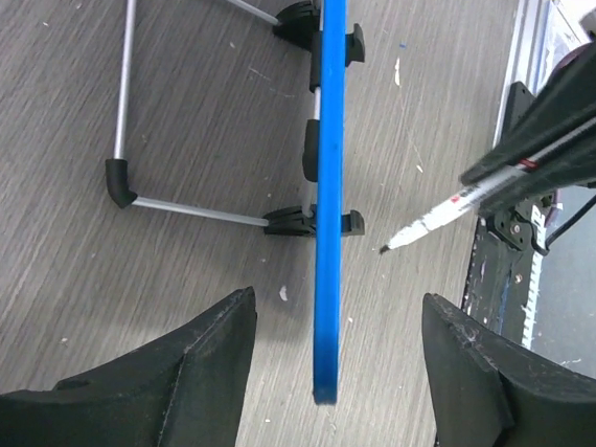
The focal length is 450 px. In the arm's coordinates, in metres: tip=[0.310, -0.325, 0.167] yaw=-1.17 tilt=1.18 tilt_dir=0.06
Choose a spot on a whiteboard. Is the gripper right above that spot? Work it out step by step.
Whiteboard: pixel (328, 202)
Going straight down, the gripper lands at: (182, 314)
Gap right in the image ≈ -0.029 m (measured parallel to the ground, though from here the point appears right of the landing spot)
Gap up in the image ≈ 0.020 m
Image right, in the arm's axes = (cos(yaw), sin(yaw)) = (cos(-1.17), sin(-1.17)) = (0.390, -0.921)
Image up, in the arm's axes = (-sin(yaw), cos(yaw)) = (0.921, 0.390)
Move = gap right · image right + gap up · image up = -0.029 · (0.390, -0.921) + 0.020 · (0.921, 0.390) = (0.007, 0.035) m
Target = tip + move = (0.310, -0.325) + (0.007, 0.035) = (0.317, -0.290) m
Distance to move = √(0.007² + 0.035²) = 0.036 m
Lined up (within 0.02 m)? 0.036 ≥ 0.02, so no
